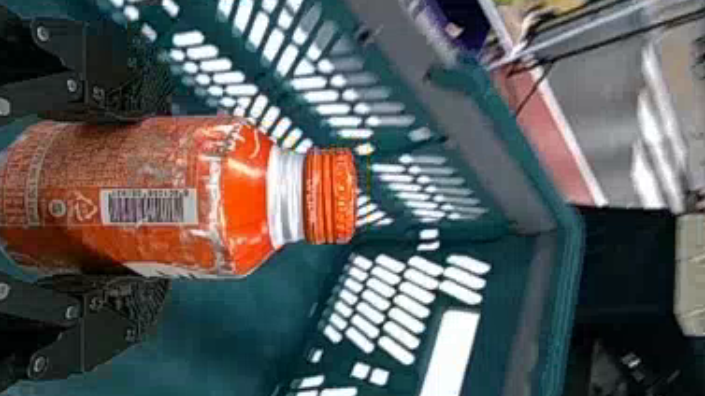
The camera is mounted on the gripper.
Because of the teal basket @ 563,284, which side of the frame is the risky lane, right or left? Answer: right
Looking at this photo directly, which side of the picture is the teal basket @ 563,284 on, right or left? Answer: right
